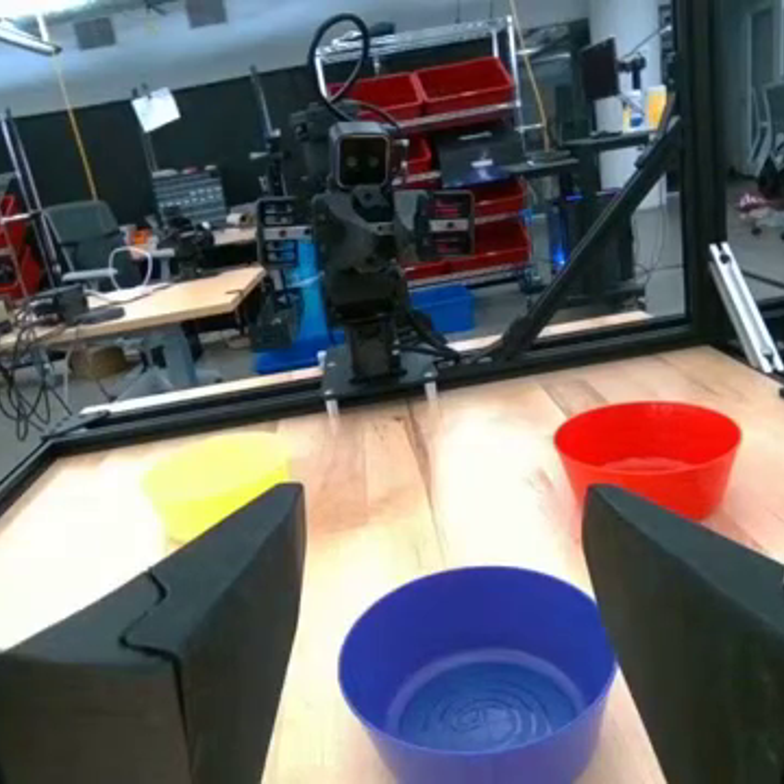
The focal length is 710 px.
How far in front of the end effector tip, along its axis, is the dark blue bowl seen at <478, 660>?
7.5 inches
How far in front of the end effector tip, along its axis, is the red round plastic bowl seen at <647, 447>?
14.9 inches
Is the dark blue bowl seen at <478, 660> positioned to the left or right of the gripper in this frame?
right
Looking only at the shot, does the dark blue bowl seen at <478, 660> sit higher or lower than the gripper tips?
lower
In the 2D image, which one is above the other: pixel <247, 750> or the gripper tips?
the gripper tips
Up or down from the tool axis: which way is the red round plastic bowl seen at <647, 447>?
down
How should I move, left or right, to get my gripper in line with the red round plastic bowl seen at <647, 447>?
right
